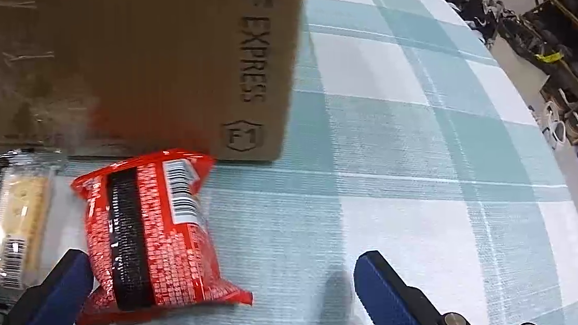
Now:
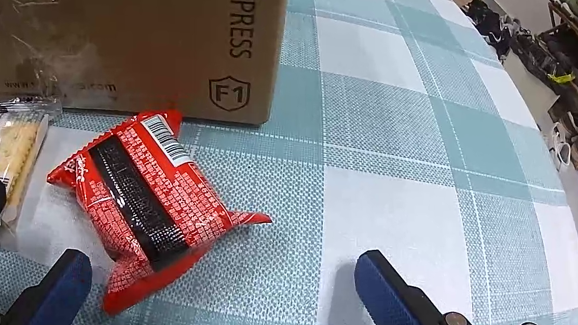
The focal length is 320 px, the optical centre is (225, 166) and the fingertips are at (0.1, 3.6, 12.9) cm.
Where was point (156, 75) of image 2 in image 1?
[167, 123]
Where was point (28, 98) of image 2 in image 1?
[29, 148]
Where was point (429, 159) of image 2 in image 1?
[439, 176]
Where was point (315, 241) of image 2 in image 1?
[338, 275]
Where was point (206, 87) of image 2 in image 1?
[217, 131]
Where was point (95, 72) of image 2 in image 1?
[98, 120]
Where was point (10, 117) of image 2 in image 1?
[15, 172]
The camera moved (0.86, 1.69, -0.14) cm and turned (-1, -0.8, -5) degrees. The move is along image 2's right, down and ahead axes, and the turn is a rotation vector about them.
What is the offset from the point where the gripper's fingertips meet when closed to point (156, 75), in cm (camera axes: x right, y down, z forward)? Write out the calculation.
In image 1: (167, 123)
Lens distortion: small
Without the rotation = (167, 123) rotated by (1, 0.8, 5) degrees = (176, 113)
Parallax in y = 113 - 75 = 38 px
Pixels from centre = 113 - 166 = -53 px
Depth = (focal length * move down - pixels from centre * move ahead) / parallax = (320 * 1.69 - (-53) * (-0.14)) / 38 = (540.8 - 7.42) / 38 = 533.38 / 38 = 14.0 cm
Right of the camera ~ -3.2 cm
Down from the camera ~ -4.2 cm
Offset = (right, down, depth) - fingertips = (-3.2, -4.2, 14.0) - (0.1, 3.6, 12.9) = (-3.3, -7.8, 1.1) cm
Would closing now pinch that exact spot? no
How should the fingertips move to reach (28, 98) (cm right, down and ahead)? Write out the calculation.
In image 1: (29, 148)
Lens distortion: too large to triangulate
Depth ~ 15.5 cm
Right of the camera ~ -11.3 cm
Down from the camera ~ -3.9 cm
Offset = (right, down, depth) - fingertips = (-11.3, -3.9, 15.5) - (0.1, 3.6, 12.9) = (-11.4, -7.5, 2.6) cm
Would closing now pinch that exact spot? no
